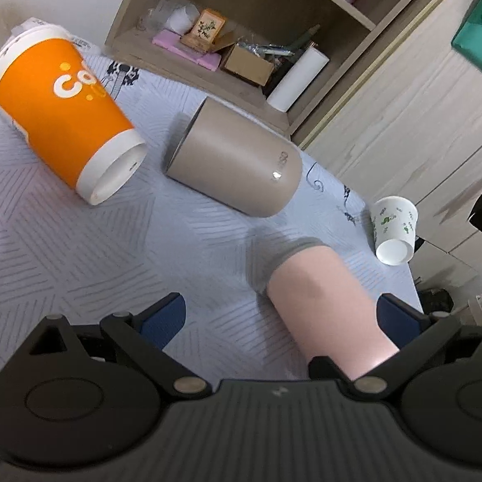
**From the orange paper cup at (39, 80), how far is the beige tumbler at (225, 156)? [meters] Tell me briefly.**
About 0.151 m, straight-line.

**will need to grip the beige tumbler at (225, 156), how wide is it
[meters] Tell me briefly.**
Just about 0.071 m.

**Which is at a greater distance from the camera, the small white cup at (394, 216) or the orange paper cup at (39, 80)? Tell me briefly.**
Probably the small white cup.

